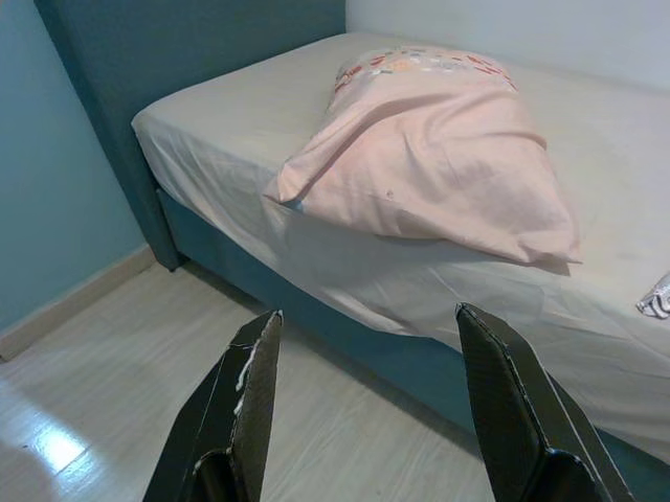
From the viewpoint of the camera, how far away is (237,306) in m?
1.054

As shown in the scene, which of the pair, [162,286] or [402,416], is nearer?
[402,416]

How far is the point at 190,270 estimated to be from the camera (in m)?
1.153

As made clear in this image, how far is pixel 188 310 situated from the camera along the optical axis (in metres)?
1.048

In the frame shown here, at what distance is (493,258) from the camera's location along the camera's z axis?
527mm

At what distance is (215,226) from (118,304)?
0.420m

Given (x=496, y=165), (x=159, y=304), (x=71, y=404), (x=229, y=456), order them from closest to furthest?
(x=229, y=456) < (x=496, y=165) < (x=71, y=404) < (x=159, y=304)

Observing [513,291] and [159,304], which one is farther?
[159,304]

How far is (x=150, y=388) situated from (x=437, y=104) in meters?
0.785

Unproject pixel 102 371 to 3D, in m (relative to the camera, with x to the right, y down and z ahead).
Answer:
(-0.517, 0.263, 0.925)

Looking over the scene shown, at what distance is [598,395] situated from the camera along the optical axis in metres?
0.510

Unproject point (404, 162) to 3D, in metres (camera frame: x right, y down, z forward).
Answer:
(0.079, -0.108, 0.525)

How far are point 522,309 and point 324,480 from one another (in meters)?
0.488

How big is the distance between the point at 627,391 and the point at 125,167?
3.259ft

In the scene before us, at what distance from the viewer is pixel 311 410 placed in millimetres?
862

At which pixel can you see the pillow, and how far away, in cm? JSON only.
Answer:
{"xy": [430, 174], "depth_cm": 52.0}

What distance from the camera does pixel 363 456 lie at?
0.792 metres

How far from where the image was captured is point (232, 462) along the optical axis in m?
0.069
